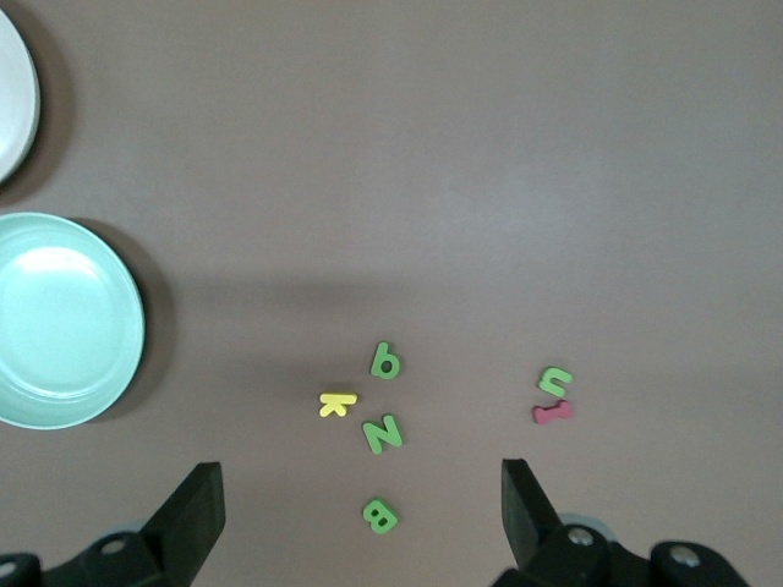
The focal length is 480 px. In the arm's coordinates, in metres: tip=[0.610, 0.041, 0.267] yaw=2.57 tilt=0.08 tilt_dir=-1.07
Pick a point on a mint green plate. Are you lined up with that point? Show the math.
Mint green plate: pixel (71, 314)
Where the gripper would land: (399, 336)
Error right in the image ≈ -0.311 m
Error up in the image ≈ 0.021 m
Image right, in the arm's axes = (cos(yaw), sin(yaw)) = (cos(2.57), sin(2.57)) = (-0.841, 0.541)
Image up, in the arm's axes = (-sin(yaw), cos(yaw)) = (-0.541, -0.841)
Move = error right * image right + error up * image up = -0.311 * (-0.841, 0.541) + 0.021 * (-0.541, -0.841) = (0.250, -0.186) m
Goal = tip + move = (0.610, 0.041) + (0.250, -0.186) = (0.860, -0.145) m
Length of the move = sqrt(0.250^2 + (-0.186)^2) = 0.312 m
Lined up (within 0.02 m)? 0.312 >= 0.02, so no
